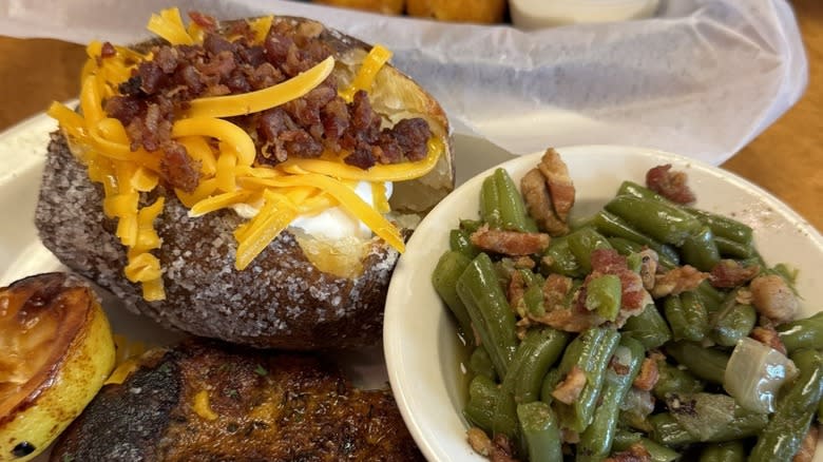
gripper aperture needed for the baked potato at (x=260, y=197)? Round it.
9 centimetres
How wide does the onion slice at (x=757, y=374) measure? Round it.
2 centimetres
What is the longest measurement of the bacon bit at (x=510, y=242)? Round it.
2 centimetres
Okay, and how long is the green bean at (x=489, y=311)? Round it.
3 centimetres
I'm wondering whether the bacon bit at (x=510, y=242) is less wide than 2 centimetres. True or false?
true
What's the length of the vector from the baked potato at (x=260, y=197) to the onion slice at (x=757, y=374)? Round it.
14 centimetres
